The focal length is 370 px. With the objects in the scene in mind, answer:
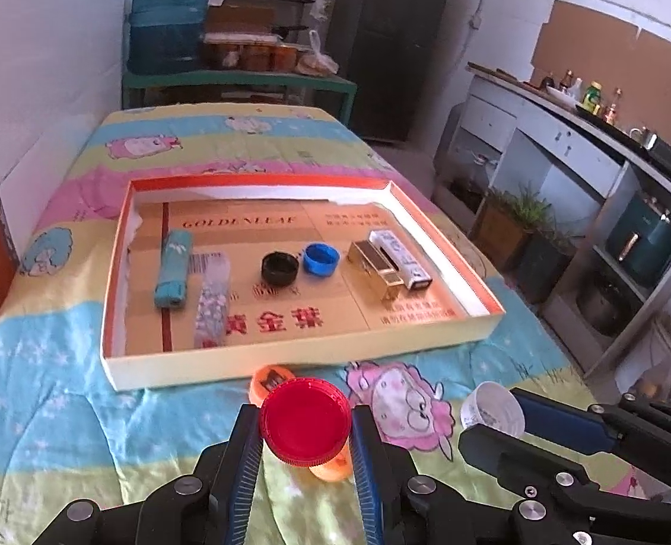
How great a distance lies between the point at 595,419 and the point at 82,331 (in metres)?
0.306

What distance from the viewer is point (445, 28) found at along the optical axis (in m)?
2.096

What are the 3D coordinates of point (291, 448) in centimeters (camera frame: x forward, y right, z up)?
(10.9, -1.4, -5.7)

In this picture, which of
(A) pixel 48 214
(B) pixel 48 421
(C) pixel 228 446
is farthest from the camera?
(A) pixel 48 214

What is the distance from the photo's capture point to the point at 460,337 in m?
0.282

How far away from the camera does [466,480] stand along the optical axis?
195 millimetres

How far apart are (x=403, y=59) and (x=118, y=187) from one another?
7.500ft

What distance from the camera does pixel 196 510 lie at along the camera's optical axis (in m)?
0.066

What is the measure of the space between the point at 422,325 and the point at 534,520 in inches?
7.66

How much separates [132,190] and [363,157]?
1.263 ft

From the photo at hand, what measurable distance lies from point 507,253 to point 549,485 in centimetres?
147.9

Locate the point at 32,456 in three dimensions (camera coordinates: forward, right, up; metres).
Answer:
(0.135, -0.172, -0.099)

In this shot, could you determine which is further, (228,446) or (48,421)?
(48,421)

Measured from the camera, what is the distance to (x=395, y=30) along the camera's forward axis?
6.383 ft

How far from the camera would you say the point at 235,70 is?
111.2cm

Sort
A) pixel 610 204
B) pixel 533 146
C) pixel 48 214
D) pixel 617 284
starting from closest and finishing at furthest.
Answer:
pixel 48 214
pixel 610 204
pixel 617 284
pixel 533 146

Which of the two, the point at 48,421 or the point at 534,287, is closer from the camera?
the point at 48,421

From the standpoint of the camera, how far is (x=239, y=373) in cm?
21.3

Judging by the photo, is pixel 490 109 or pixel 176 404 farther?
pixel 490 109

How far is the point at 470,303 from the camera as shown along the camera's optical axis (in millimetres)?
325

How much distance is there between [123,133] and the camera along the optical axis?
0.519 m

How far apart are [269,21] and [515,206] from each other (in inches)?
47.84

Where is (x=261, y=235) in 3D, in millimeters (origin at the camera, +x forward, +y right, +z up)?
(341, -69, 35)
